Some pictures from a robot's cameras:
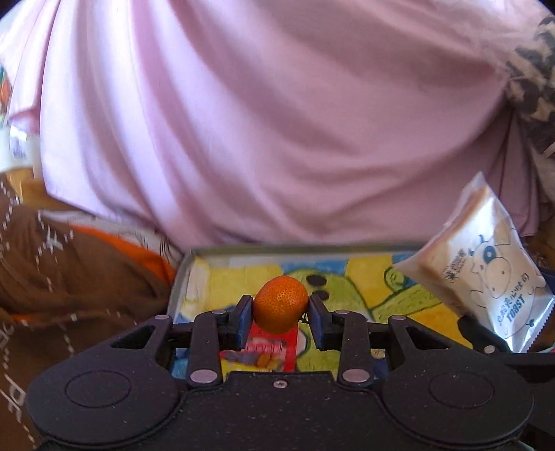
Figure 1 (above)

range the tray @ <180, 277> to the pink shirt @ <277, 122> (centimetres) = 21
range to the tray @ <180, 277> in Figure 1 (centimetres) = 27
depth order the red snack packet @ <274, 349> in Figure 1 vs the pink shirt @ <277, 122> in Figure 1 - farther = pink shirt
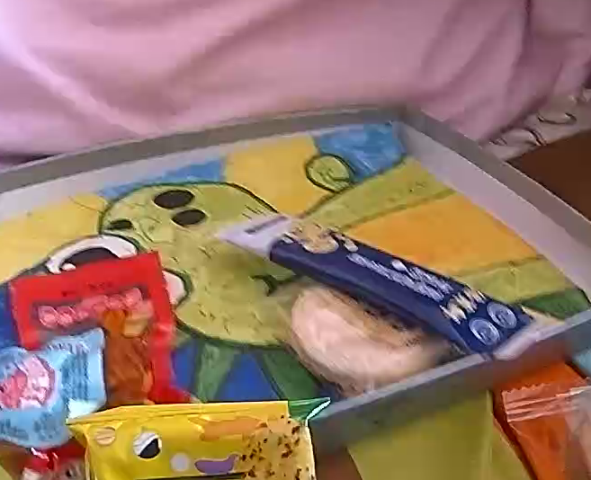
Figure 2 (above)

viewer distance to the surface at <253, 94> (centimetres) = 45
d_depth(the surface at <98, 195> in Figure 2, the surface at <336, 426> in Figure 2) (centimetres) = 17
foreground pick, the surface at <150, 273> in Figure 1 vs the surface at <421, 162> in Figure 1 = surface at <150, 273> in Figure 1
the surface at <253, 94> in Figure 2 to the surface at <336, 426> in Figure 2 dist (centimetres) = 27
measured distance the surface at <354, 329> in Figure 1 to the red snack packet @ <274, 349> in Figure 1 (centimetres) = 16
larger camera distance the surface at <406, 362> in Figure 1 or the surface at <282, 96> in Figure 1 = surface at <282, 96> in Figure 1
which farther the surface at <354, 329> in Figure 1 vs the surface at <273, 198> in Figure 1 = surface at <273, 198> in Figure 1
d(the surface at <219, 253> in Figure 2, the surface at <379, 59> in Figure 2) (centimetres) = 21
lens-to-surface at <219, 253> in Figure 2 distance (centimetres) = 37
